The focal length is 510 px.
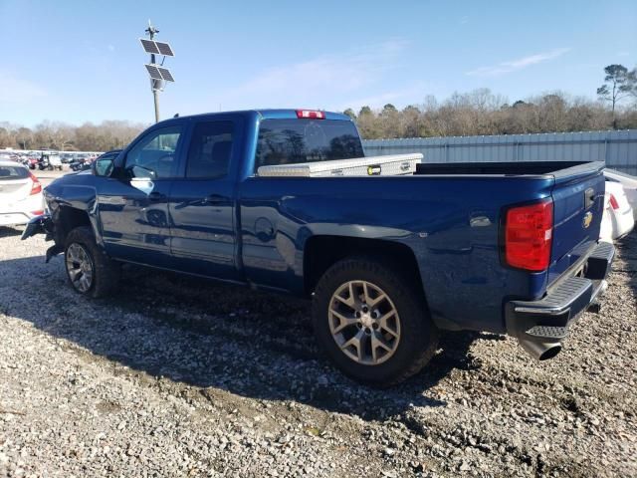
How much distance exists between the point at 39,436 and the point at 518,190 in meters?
3.15

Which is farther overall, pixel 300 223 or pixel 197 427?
pixel 300 223

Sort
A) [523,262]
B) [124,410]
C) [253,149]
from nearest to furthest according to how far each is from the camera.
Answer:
[523,262] < [124,410] < [253,149]

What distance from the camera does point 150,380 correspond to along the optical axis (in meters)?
3.81

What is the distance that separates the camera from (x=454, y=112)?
3647 centimetres

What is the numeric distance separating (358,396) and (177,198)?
2.42 metres

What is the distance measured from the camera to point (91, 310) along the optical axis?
5539 mm

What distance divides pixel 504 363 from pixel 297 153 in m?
2.50

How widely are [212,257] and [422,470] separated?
2542 millimetres

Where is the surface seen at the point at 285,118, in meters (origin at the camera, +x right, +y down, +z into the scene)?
(-0.30, -1.10, 4.64)

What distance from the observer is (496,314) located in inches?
117

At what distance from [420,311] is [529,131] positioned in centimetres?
3198

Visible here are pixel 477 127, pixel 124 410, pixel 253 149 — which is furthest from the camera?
pixel 477 127

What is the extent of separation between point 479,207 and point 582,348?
206 cm

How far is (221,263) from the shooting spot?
4.42m

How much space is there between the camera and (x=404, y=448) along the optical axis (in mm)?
2887

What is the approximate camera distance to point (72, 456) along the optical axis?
2881 millimetres

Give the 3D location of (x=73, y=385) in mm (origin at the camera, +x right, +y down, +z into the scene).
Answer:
(-1808, 1082, 3760)

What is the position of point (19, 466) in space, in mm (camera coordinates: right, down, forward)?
(-1633, 1241, 2785)

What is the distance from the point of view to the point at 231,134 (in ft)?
14.5

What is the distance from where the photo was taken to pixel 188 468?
2.76 metres

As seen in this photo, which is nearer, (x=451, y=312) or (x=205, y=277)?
(x=451, y=312)
